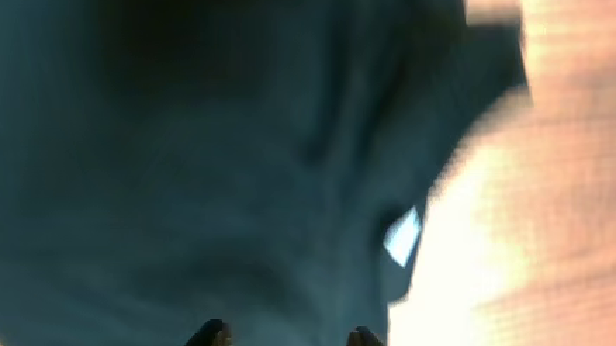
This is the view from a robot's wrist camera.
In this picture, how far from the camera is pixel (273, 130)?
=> Looks like 20.7 cm.
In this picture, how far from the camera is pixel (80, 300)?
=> Looks like 24.0 cm.
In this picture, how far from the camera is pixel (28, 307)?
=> Looks like 24.0 cm.
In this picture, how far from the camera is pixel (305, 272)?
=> Looks like 24.4 cm.
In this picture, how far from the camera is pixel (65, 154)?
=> Looks like 20.6 cm.
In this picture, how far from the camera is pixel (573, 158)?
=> Looks like 22.8 cm.
